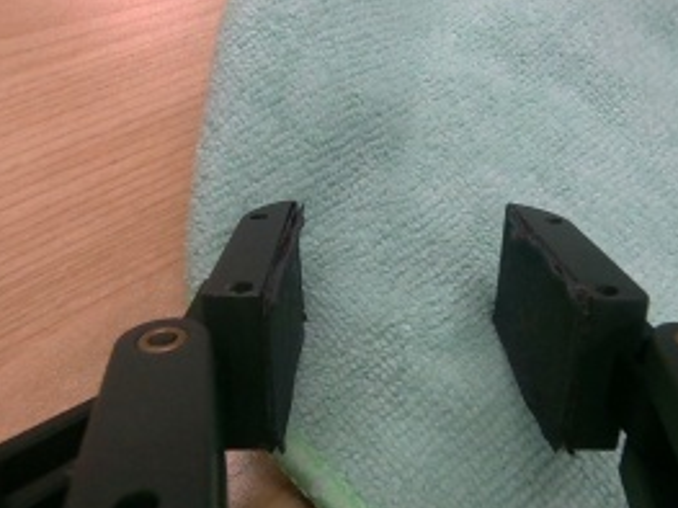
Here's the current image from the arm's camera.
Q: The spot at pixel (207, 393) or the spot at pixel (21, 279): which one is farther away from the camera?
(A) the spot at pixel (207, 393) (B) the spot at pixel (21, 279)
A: (B) the spot at pixel (21, 279)
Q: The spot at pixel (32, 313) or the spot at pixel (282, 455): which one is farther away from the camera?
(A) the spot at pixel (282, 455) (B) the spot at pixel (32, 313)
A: (B) the spot at pixel (32, 313)
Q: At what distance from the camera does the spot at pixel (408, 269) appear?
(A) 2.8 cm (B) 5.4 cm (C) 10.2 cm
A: (C) 10.2 cm
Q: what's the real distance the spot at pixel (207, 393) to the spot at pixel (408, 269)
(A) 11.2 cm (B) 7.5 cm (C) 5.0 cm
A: (C) 5.0 cm
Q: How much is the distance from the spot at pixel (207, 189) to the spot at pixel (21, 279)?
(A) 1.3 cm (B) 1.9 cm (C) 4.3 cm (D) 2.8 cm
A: (C) 4.3 cm
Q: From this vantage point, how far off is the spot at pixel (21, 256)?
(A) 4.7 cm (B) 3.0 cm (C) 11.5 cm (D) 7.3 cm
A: (C) 11.5 cm
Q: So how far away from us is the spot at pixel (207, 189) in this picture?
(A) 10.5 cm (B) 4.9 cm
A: (A) 10.5 cm
